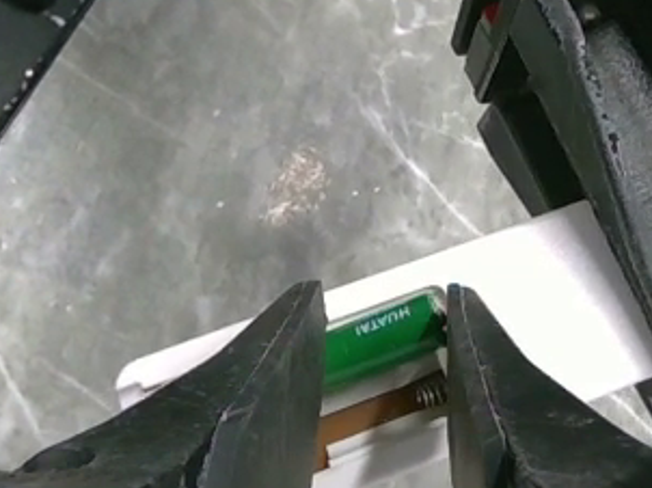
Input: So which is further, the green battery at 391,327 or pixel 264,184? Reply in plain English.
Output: It would be pixel 264,184.
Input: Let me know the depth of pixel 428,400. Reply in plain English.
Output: Depth: 15.5 centimeters.
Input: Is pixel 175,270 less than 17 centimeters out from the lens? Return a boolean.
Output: false
